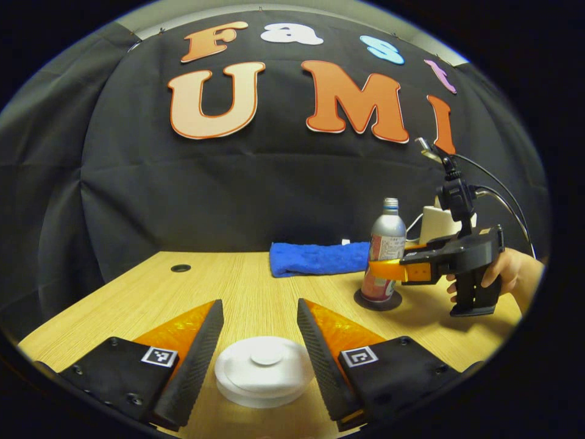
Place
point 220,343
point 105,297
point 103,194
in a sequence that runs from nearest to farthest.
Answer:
1. point 220,343
2. point 105,297
3. point 103,194

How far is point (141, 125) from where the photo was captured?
42.6 centimetres

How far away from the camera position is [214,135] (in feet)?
1.598

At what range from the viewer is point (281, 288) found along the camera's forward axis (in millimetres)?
371

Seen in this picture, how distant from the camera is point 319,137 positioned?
1.716 ft

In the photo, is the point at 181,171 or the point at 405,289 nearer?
the point at 405,289

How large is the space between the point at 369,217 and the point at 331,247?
0.192m

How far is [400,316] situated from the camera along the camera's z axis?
0.821ft

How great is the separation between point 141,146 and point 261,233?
513 millimetres

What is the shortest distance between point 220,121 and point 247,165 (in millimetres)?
178

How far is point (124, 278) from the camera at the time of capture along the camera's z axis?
32.0 cm

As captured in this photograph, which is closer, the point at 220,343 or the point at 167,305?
the point at 220,343

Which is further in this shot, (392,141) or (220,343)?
(392,141)

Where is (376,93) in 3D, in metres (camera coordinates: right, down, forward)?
(0.309, -0.471, 0.482)

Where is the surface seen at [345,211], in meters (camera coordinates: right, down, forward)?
(0.168, -0.027, 0.596)

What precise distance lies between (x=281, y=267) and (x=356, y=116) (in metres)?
0.539

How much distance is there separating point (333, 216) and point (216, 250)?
0.383 meters

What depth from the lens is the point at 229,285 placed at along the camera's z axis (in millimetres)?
371

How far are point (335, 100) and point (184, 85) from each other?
19.28 inches

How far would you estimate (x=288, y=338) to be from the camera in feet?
0.722

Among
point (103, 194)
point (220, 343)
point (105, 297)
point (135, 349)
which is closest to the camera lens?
point (135, 349)

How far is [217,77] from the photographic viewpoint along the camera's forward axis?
0.437 metres

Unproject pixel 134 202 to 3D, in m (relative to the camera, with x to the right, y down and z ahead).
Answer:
(-0.494, -0.065, 0.467)
